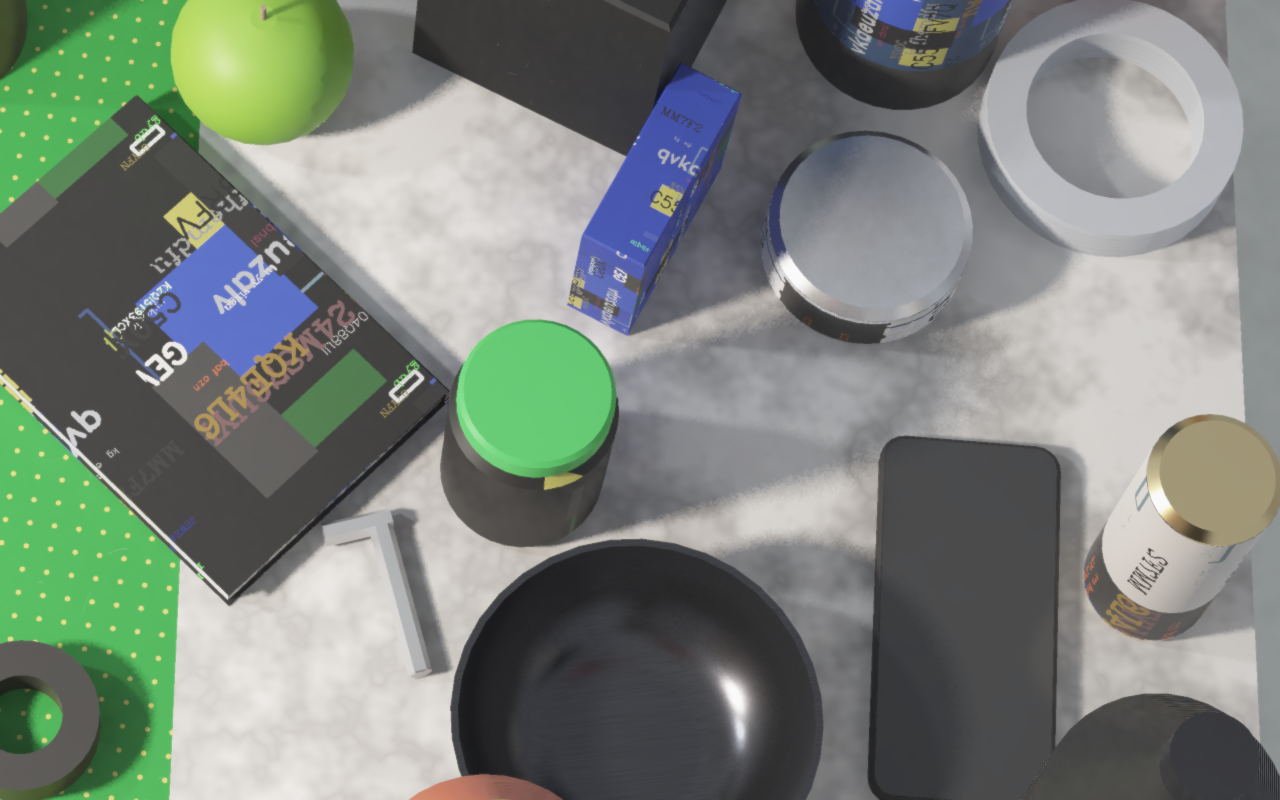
the jar width (real): 7 centimetres.
